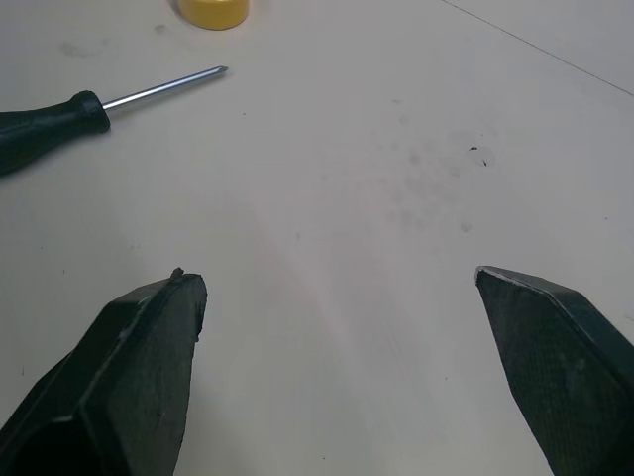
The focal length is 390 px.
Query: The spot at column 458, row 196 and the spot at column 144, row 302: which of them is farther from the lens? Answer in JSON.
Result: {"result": "spot at column 458, row 196"}
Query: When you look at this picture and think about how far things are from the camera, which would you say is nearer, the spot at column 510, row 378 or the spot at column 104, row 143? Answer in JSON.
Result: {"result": "spot at column 510, row 378"}
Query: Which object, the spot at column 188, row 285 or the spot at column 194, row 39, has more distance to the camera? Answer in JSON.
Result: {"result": "spot at column 194, row 39"}
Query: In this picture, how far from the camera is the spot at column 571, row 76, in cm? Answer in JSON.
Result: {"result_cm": 29.4}
